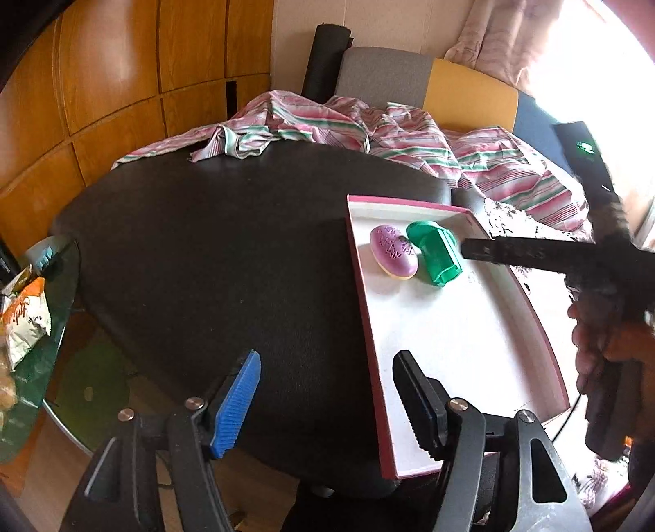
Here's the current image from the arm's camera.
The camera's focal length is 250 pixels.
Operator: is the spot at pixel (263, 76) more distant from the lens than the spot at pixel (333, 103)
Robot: yes
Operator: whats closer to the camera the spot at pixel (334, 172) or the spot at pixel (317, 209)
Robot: the spot at pixel (317, 209)
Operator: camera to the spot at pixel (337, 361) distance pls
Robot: ~7.8 in
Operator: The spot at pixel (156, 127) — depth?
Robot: ~25.3 in
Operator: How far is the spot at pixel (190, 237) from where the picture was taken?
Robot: ~11.3 in
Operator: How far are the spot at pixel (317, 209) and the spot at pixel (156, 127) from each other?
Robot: ~33.2 in
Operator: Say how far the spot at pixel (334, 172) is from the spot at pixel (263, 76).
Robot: ~46.0 in
